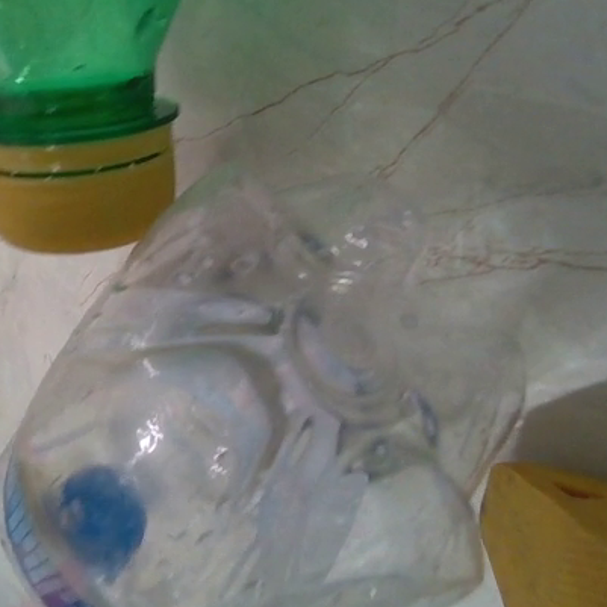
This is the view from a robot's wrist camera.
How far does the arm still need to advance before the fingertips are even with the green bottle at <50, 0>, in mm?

About 11 millimeters along the axis.

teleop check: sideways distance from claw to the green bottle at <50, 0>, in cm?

About 2.2 centimeters to the left, I think.

